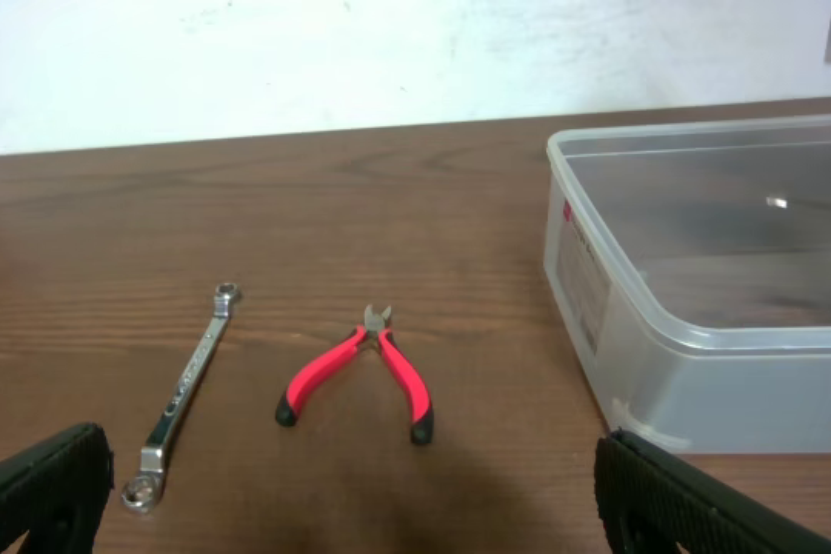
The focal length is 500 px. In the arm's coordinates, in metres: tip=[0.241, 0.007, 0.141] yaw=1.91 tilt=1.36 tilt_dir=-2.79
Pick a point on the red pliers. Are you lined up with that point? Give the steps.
Red pliers: at (373, 333)
Where the gripper would land, going straight down: below the image
Gap right in the image ≈ 0.002 m
Gap up in the image ≈ 0.182 m
Image right, in the arm's axes = (cos(yaw), sin(yaw)) = (cos(1.91), sin(1.91)) = (-0.333, 0.943)
Image up, in the arm's axes = (-sin(yaw), cos(yaw)) = (-0.943, -0.333)
Move = gap right × image right + gap up × image up = 0.002 × (-0.333, 0.943) + 0.182 × (-0.943, -0.333) = (-0.172, -0.059) m
New position = tip + move = (0.241, 0.007) + (-0.172, -0.059) = (0.069, -0.052) m
Distance to move = √((-0.172)² + (-0.059)²) = 0.182 m
Lined up (within 0.02 m)? 0.182 ≥ 0.02, so no
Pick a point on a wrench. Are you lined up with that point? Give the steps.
Wrench: at (143, 490)
Where the gripper would land, going straight down: below the image
Gap right in the image ≈ -0.120 m
Gap up in the image ≈ 0.078 m
Image right, in the arm's axes = (cos(yaw), sin(yaw)) = (cos(1.91), sin(1.91)) = (-0.333, 0.943)
Image up, in the arm's axes = (-sin(yaw), cos(yaw)) = (-0.943, -0.333)
Move = gap right × image right + gap up × image up = -0.120 × (-0.333, 0.943) + 0.078 × (-0.943, -0.333) = (-0.034, -0.139) m
New position = tip + move = (0.241, 0.007) + (-0.034, -0.139) = (0.207, -0.132) m
Distance to move = √((-0.034)² + (-0.139)²) = 0.143 m
Lined up (within 0.02 m)? 0.143 ≥ 0.02, so no
